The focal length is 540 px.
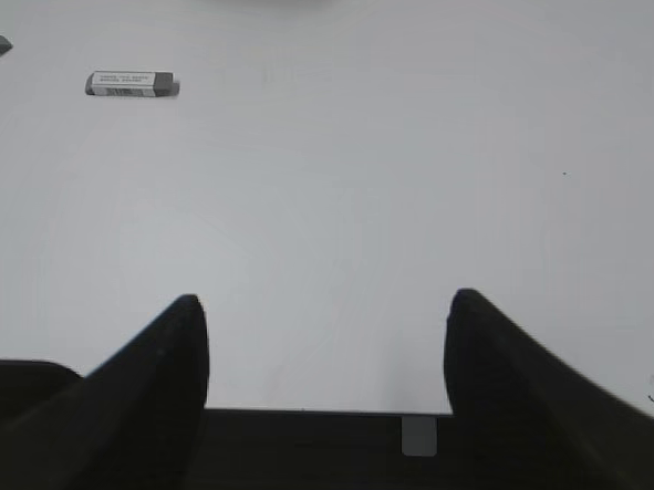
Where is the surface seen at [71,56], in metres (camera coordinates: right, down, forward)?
(-0.191, -0.141, 0.407)

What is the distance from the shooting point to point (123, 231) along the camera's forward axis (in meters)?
0.351

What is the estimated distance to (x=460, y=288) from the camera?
0.332 m

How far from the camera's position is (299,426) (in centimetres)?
30.6

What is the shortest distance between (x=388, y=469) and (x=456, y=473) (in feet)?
0.118

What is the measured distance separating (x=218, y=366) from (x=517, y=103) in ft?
0.892

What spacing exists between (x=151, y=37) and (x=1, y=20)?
0.120 m

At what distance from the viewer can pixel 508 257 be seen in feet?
1.114

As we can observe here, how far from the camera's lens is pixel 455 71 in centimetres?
39.9

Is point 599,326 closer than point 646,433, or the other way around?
point 646,433

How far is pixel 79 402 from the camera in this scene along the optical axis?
7.9cm

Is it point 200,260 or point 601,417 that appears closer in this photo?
point 601,417

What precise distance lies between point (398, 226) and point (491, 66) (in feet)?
0.499

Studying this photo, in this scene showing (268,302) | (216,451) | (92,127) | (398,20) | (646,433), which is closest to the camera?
(646,433)

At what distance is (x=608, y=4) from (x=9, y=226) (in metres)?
0.467

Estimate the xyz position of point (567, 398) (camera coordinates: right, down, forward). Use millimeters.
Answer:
(34, 22, 78)

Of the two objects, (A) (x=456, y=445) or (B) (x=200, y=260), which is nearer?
(A) (x=456, y=445)

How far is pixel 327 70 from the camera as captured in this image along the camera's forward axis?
1.315ft

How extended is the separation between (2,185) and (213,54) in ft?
0.561

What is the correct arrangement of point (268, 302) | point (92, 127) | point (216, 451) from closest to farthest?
1. point (216, 451)
2. point (268, 302)
3. point (92, 127)

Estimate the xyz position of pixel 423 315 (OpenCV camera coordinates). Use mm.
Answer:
(58, 42, 326)

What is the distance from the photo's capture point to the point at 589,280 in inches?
13.13

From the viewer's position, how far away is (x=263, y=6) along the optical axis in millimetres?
427
